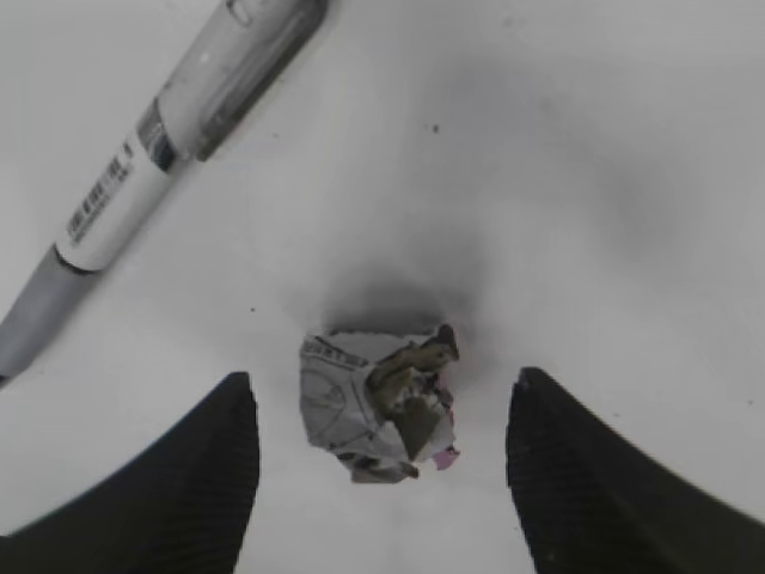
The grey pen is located 7.1 cm from the end effector's fingertips.
